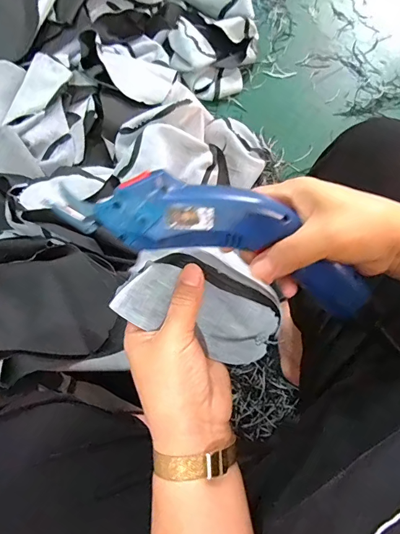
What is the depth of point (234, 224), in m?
0.257
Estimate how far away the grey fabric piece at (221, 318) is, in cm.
30.1
